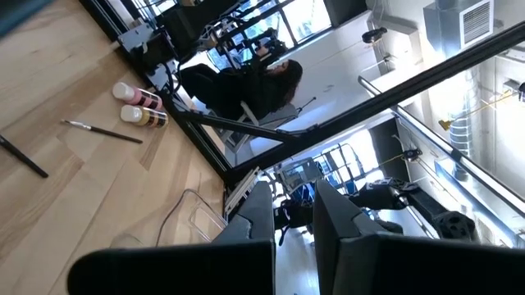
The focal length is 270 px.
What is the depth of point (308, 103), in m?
4.795
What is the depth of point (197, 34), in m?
0.517
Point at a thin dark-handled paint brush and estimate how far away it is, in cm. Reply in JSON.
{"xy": [77, 124], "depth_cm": 34.6}
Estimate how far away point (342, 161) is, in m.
4.889
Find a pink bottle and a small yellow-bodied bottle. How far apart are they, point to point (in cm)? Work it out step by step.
Pink bottle: at (135, 97), depth ~ 46.1 cm
Small yellow-bodied bottle: at (141, 115), depth ~ 45.3 cm
Gap across the image ~ 3.7 cm
Depth gap = 46.1 - 45.3 = 0.8 cm
Total distance = sqrt(gap across the image**2 + depth gap**2) = sqrt(3.7**2 + 0.8**2) = 3.8 cm
